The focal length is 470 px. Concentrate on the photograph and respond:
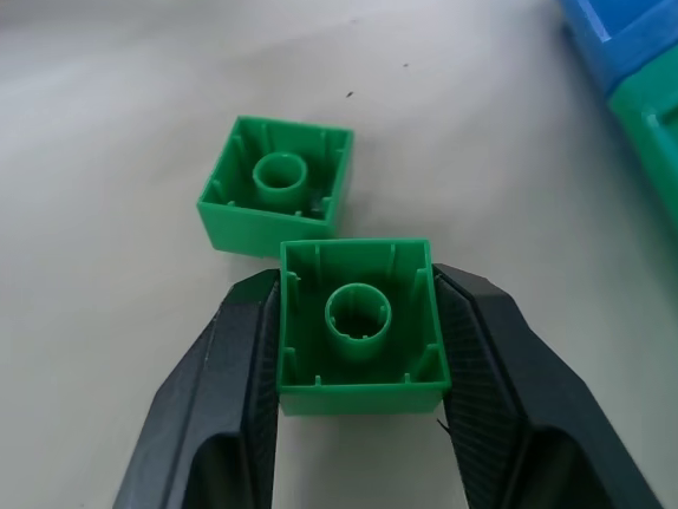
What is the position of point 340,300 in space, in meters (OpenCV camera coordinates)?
(0.000, 0.009, 0.094)

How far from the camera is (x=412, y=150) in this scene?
6.11 inches

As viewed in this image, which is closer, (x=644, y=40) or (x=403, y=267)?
(x=403, y=267)

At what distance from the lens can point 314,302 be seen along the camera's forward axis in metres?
0.103

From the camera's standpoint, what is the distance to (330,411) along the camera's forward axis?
0.288 ft

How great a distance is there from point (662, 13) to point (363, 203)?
94mm

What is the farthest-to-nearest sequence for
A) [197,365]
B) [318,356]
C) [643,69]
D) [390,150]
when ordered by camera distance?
[390,150]
[643,69]
[318,356]
[197,365]

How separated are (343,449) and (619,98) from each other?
0.380 feet

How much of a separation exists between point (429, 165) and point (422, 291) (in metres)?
0.070

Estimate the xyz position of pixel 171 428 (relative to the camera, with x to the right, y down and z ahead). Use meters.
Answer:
(-0.021, 0.022, 0.060)

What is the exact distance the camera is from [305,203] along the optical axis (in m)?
0.119

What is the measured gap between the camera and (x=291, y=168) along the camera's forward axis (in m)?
0.119

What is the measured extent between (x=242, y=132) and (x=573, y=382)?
0.095 meters

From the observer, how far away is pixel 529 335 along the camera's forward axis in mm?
69

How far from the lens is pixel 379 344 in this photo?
9.0 centimetres

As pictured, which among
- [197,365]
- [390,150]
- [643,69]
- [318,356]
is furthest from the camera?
[390,150]

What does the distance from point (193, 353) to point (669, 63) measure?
0.130m

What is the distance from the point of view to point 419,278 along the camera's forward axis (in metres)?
0.092

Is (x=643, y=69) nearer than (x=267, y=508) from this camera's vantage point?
No

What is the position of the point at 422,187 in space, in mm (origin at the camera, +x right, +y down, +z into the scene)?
(26, -21, 147)

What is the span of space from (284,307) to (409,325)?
27mm

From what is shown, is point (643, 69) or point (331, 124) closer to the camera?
point (643, 69)

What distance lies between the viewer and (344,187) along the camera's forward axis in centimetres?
11.8
